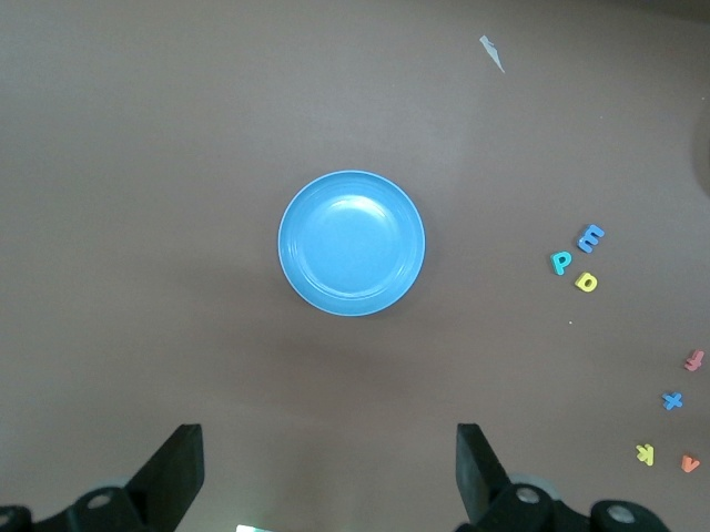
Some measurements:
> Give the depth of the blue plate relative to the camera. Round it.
59cm
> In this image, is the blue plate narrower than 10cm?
no
